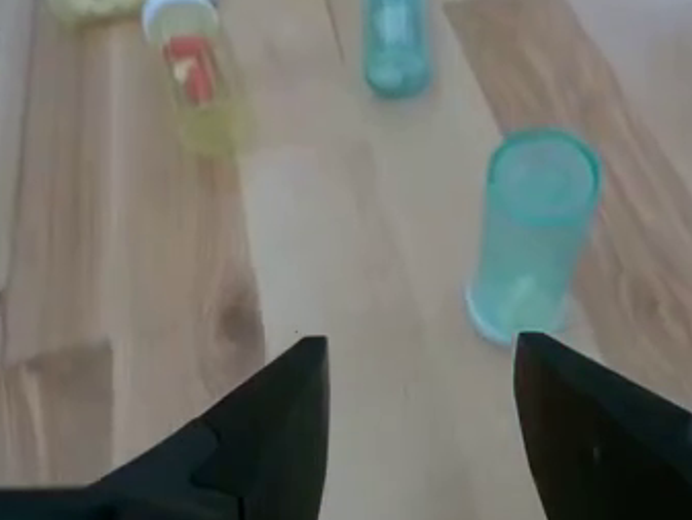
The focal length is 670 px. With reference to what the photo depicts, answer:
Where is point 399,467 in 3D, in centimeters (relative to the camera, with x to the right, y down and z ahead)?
(1.3, 5.1, 16.4)

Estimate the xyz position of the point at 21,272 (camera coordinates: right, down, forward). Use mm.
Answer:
(-101, 4, 210)

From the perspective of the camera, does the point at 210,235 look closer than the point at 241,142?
Yes

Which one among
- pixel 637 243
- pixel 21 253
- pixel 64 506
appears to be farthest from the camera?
pixel 21 253

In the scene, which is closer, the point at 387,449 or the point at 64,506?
the point at 64,506

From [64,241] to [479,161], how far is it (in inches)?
5.33

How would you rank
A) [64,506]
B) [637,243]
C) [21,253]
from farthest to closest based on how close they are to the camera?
[21,253]
[637,243]
[64,506]

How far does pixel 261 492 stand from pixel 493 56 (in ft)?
0.68

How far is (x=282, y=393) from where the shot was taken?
8.2 centimetres

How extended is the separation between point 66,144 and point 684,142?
0.688 ft

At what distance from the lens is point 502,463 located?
6.37 inches

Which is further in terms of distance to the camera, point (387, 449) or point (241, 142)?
point (241, 142)

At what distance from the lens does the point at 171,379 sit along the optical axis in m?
0.18

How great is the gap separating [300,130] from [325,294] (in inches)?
2.60

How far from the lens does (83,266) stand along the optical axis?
0.685ft

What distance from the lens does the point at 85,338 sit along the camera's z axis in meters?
0.19

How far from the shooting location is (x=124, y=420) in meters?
0.18

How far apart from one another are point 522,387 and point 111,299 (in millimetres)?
139

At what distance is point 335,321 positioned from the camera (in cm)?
18.8

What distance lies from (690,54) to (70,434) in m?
0.23

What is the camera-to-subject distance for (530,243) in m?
0.14

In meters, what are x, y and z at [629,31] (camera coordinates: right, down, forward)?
(0.104, -0.083, 0.238)

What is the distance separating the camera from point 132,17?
274 millimetres
